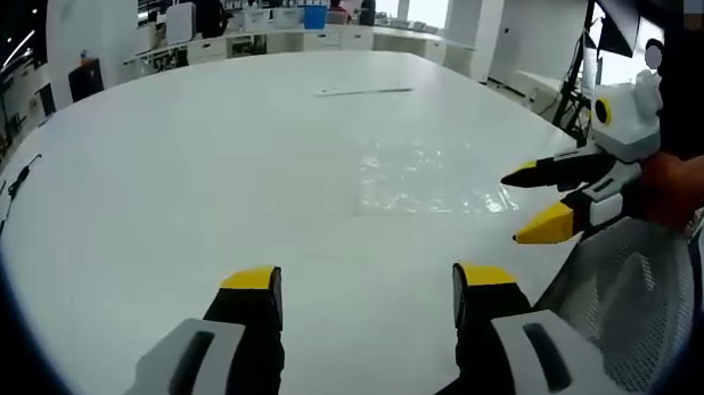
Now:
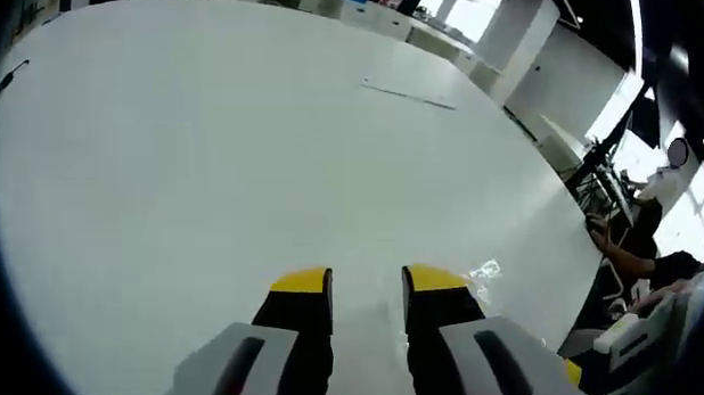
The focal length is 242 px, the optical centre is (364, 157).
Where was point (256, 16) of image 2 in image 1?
[227, 70]
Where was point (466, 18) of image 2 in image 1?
[425, 8]
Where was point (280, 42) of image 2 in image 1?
[251, 85]
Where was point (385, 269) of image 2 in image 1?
[351, 210]
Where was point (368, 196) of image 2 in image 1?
[333, 166]
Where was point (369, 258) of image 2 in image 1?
[337, 205]
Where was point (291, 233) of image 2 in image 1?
[276, 200]
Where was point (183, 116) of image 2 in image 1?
[190, 153]
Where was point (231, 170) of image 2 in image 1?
[230, 174]
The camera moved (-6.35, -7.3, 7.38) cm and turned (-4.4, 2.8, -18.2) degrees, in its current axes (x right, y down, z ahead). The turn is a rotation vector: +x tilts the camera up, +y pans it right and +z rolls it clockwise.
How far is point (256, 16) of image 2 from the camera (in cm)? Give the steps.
Match in image 1: (227, 70)
Lens distortion: too large to triangulate
Depth ~ 59.6 cm
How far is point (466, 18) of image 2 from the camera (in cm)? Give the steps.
Match in image 1: (425, 8)
Lens distortion: too large to triangulate
Depth ~ 419.6 cm
